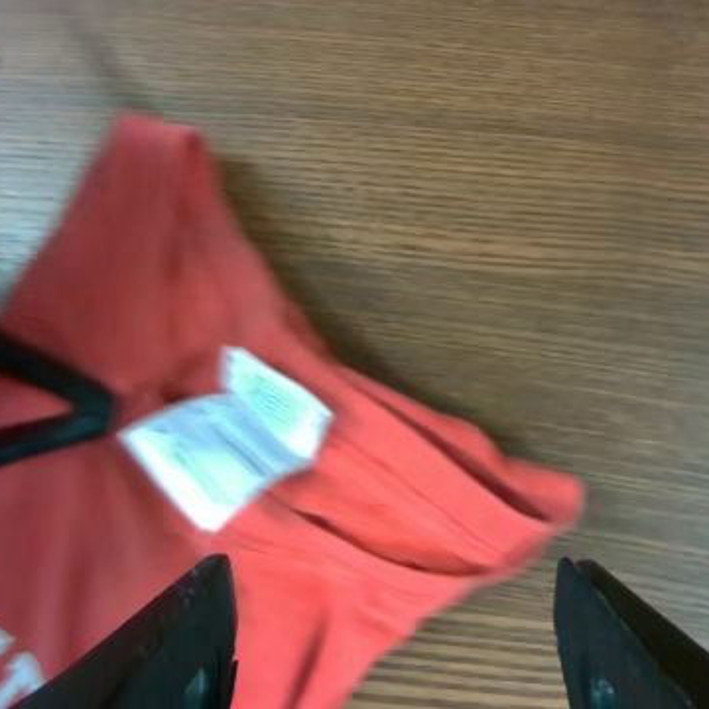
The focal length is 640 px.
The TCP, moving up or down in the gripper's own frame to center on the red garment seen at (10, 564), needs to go 0.082 m down.
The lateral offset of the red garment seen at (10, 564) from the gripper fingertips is 0.135 m left.
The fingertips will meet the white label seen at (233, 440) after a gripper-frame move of 0.060 m left, 0.045 m down and 0.111 m forward.
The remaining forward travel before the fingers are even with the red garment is 0.092 m.
